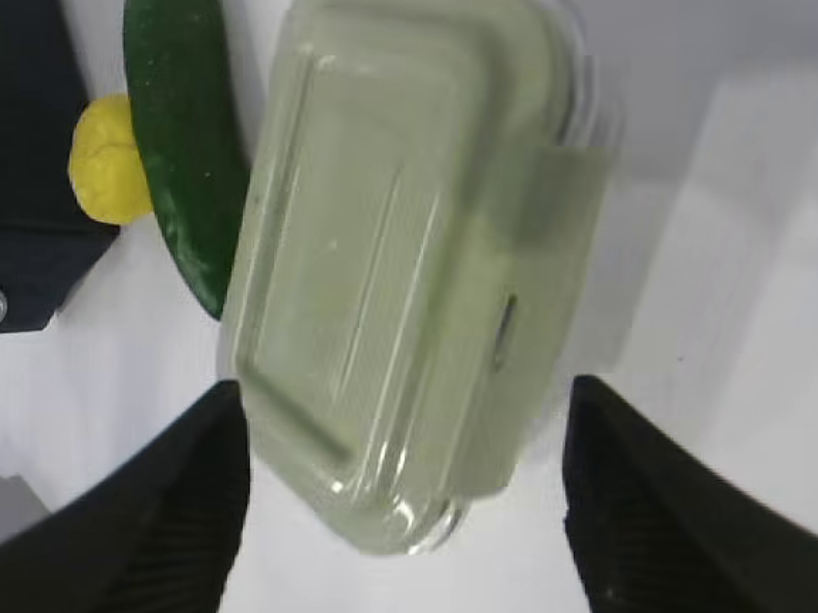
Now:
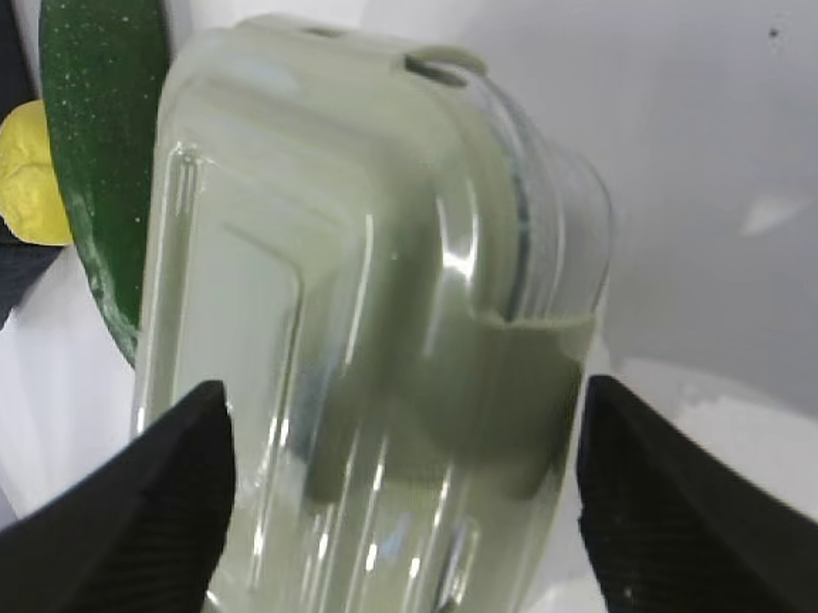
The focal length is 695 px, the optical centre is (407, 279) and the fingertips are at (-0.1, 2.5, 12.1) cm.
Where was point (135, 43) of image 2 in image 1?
[203, 36]
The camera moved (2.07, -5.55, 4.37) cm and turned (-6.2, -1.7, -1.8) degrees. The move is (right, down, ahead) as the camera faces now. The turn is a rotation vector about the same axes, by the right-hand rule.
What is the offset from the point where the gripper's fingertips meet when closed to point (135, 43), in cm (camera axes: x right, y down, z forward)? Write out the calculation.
Same point in image 1: (203, 36)
Lens distortion: small
With the camera's turn undone = (203, 36) rotated by (6.2, 1.7, 1.8) degrees = (226, -56)
Disparity in y = -56 - 43 = -99 px
Pixels from centre = -56 - 279 = -335 px
Depth = (focal length * move down - pixels from centre * move ahead) / disparity = (695 * (-5.55) - (-335) * 4.37) / (-99) = (-3857.25 - (-1463.95)) / (-99) = -2393.3 / (-99) = 24.2 cm
Right of the camera = (x - centre x) * depth / focal length = (135 - 407) * 24.2 / 695 = -9.5 cm
Down from the camera = (y - centre y) * depth / focal length = (43 - 279) * 24.2 / 695 = -8.2 cm
Offset = (right, down, depth) - fingertips = (-9.5, -8.2, 24.2) - (-0.1, 2.5, 12.1) = (-9.4, -10.7, 12.1) cm
Between the fingers? no
